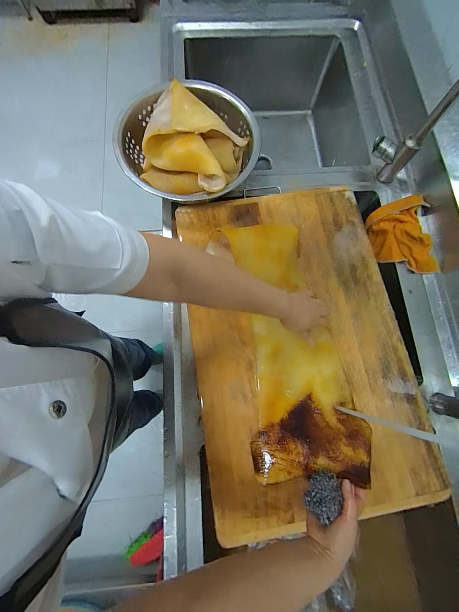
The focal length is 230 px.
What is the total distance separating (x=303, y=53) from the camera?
2.617ft

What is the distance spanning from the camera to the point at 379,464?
1.443 ft

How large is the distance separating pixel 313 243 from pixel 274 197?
0.155 meters

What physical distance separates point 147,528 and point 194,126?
5.084ft

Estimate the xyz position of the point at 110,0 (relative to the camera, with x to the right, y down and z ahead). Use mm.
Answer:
(-870, -2225, 1686)

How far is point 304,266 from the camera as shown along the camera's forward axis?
0.534 m

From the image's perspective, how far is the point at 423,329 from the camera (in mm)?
529

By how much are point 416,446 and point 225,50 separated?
1.264 m

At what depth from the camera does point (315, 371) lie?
1.555 ft

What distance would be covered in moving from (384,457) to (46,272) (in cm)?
60.5

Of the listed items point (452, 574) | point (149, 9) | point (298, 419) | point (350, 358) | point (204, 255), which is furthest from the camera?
point (149, 9)

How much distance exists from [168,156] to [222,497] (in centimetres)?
70.2

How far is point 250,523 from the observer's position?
41.5 centimetres

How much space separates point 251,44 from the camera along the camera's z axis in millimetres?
796

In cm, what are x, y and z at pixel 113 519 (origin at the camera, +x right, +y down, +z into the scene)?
(-54.3, 99.7, 108.0)

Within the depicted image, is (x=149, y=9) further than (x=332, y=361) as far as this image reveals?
Yes

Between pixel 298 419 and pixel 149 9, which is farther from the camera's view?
pixel 149 9

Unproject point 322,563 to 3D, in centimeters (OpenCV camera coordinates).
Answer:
(12.3, 34.1, 30.6)

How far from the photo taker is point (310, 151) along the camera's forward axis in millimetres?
993

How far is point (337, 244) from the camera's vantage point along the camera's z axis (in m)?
0.547

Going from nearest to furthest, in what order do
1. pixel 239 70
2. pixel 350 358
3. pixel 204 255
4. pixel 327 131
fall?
1. pixel 204 255
2. pixel 350 358
3. pixel 239 70
4. pixel 327 131

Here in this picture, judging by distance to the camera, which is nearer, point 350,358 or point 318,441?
point 318,441

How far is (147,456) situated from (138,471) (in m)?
0.077
